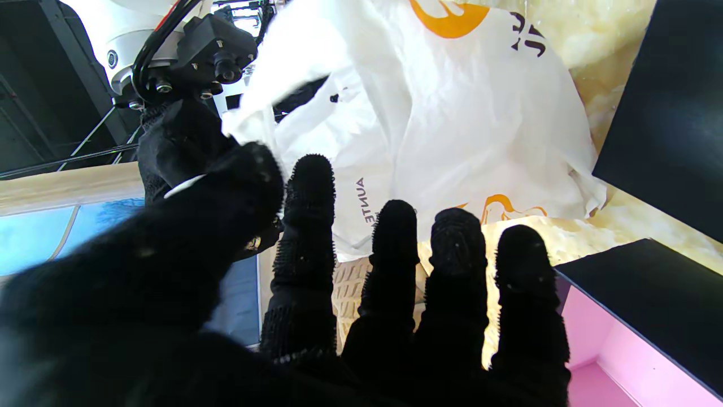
How far does the surface at (592, 125) sit from the surface at (682, 388)? ~18.4 cm.
Let me know the depth of the surface at (592, 125). ~22.1 cm.
How far off is the surface at (223, 52) from whoever took this picture? ~21.5 cm.
Report the depth value at the surface at (682, 388). ~19.6 cm.
Is the gap between the camera and the surface at (555, 369) smaller than 20 cm? Answer yes or no. Yes.
Determine the additional camera distance of the surface at (536, 242) over the surface at (88, 330). ~6.9 cm.
